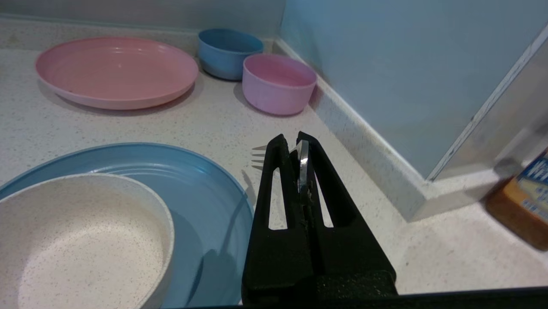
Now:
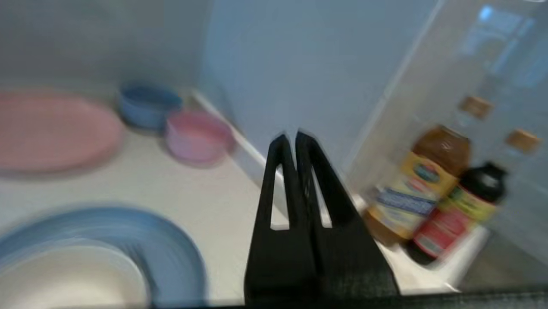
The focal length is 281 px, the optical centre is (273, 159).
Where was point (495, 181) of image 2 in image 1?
out of view
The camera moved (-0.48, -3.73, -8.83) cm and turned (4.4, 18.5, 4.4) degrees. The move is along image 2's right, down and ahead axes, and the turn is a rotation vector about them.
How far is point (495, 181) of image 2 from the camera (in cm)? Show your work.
In image 1: out of view, so can't triangulate
Depth by eye ≈ 35.7 cm
